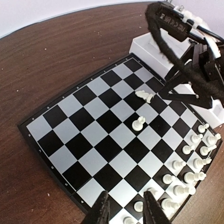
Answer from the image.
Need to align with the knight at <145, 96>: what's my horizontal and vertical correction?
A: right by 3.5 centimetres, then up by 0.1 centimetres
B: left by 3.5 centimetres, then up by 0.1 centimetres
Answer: A
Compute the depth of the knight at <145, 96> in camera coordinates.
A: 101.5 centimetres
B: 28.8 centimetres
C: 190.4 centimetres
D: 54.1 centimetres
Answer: B
